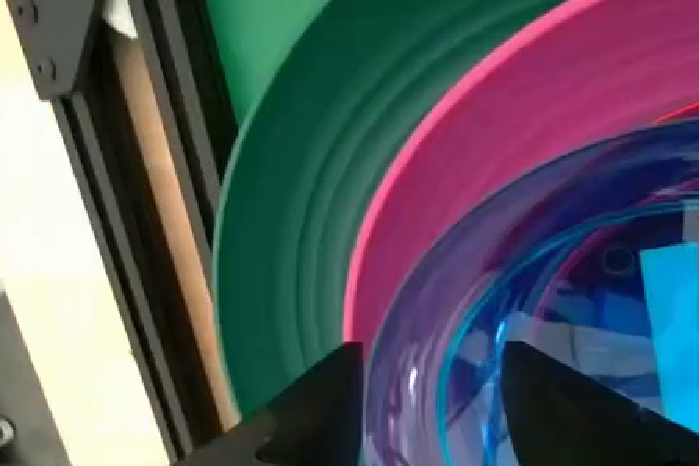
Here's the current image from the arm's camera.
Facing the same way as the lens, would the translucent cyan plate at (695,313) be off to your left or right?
Right
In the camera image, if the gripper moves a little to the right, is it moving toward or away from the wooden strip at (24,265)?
Away from
